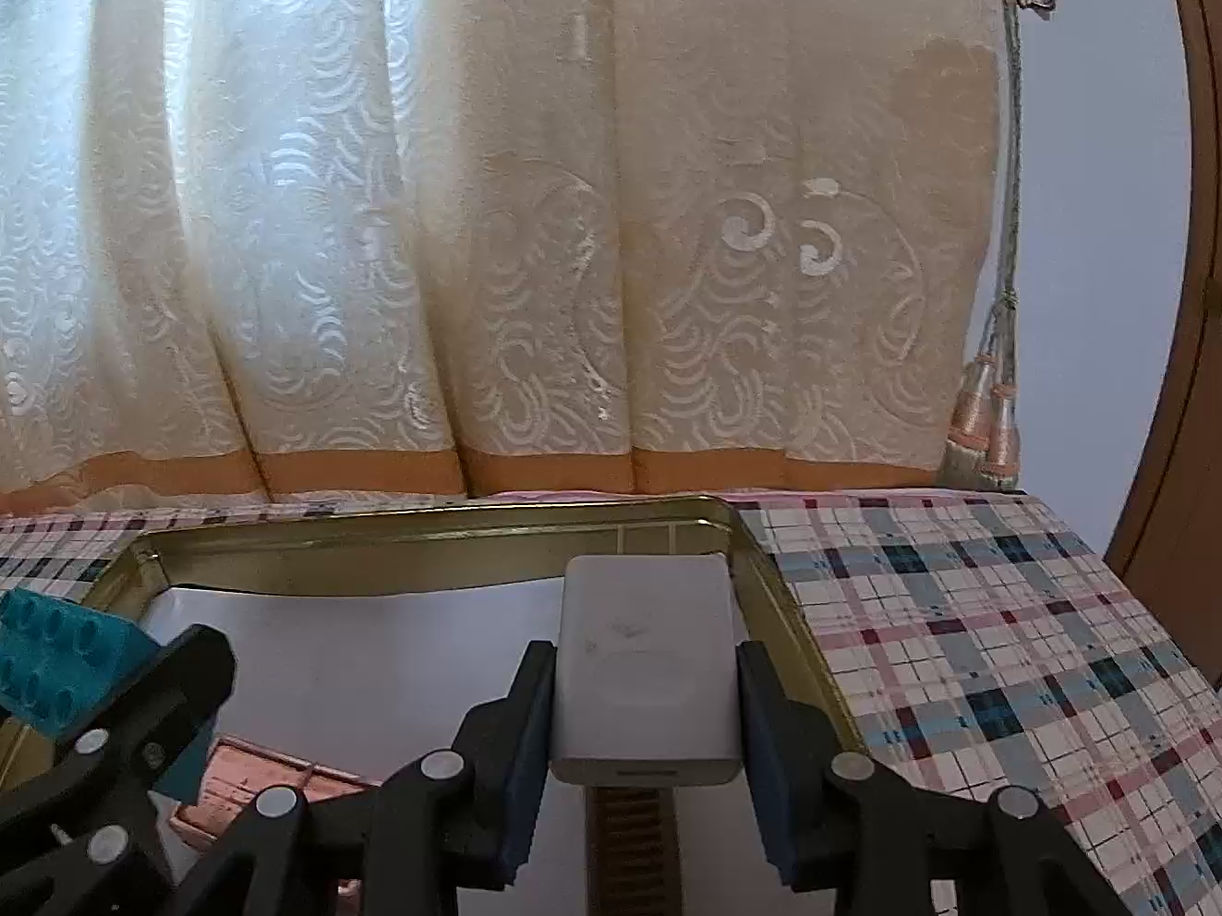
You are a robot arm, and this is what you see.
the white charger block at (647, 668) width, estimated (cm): 3.5
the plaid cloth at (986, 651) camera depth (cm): 21.9
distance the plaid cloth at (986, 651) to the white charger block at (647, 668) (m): 0.195
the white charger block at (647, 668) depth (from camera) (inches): 4.2
